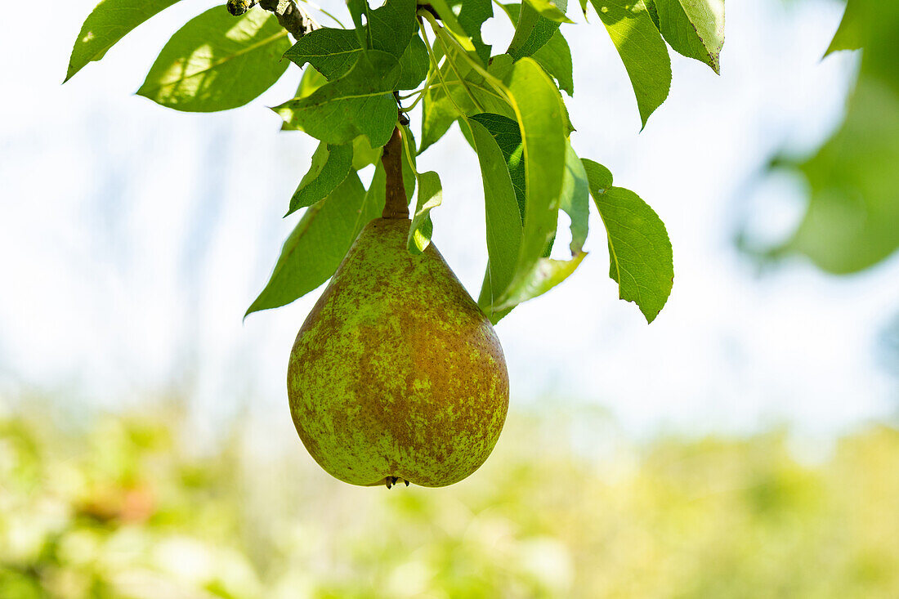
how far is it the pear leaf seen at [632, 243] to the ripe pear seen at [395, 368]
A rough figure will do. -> I get 0.10 m.
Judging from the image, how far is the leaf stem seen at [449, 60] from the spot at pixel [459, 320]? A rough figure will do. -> About 0.09 m.
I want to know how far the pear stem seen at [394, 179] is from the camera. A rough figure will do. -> The depth is 0.40 m.
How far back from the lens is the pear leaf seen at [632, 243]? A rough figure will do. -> It's about 0.38 m away.
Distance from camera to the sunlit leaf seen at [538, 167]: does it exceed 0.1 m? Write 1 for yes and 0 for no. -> 1
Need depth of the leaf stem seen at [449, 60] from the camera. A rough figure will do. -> Somewhere near 0.36 m.
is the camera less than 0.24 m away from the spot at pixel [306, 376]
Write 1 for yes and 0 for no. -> 0
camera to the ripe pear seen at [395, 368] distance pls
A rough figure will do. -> The ripe pear seen at [395, 368] sits about 0.35 m away.
